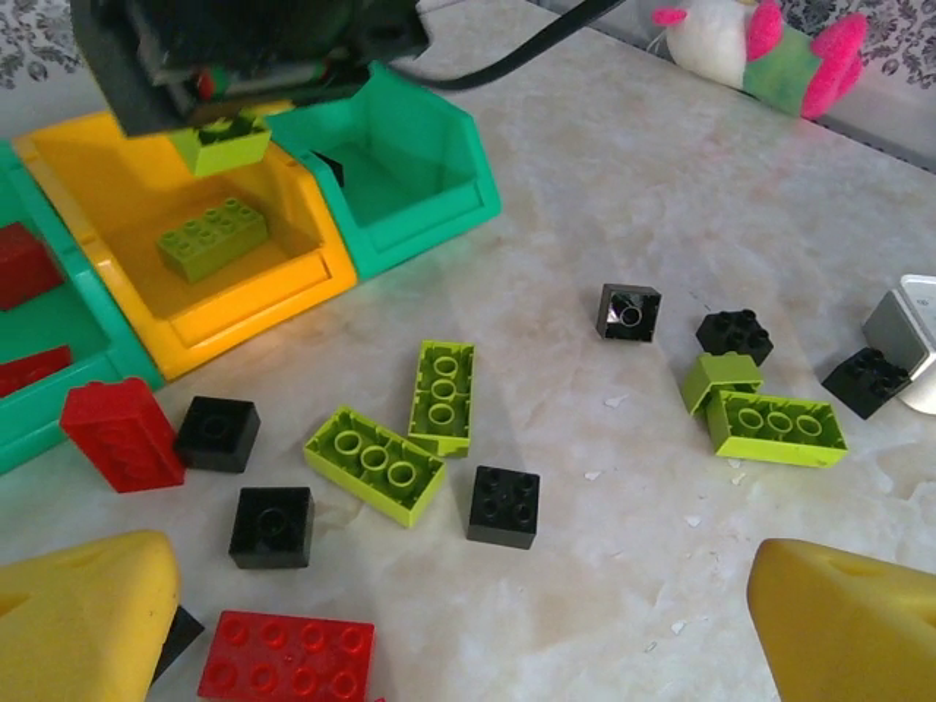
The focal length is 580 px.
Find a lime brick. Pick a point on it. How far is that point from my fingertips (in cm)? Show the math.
Where the fingertips would meet: pixel (463, 565), depth: about 9.4 cm
Lime brick: pixel (391, 474), depth: about 28.1 cm
Forward = object depth - fingertip depth = 28.1 - 9.4 = 18.7 cm
Right of the fingertips: about -3.3 cm
Down from the fingertips: about 2.4 cm
Distance = sqrt(forward^2 + right^2 + down^2) = sqrt(18.7^2 + (-3.3)^2 + 2.4^2) = 19.1 cm
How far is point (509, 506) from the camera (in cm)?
27.2
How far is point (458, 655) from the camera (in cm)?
24.7
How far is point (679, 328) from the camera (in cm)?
38.0
